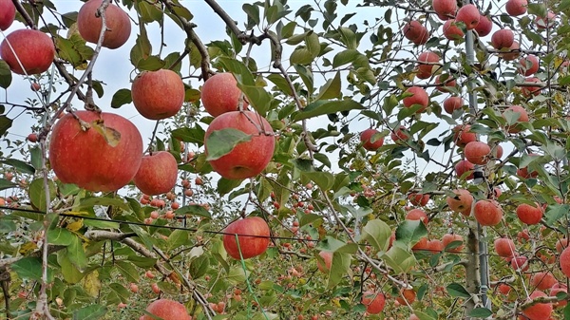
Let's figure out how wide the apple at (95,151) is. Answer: approximately 96 millimeters
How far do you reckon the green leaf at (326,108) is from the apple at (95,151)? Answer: approximately 244 millimeters
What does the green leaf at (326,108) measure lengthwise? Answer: approximately 72 millimeters
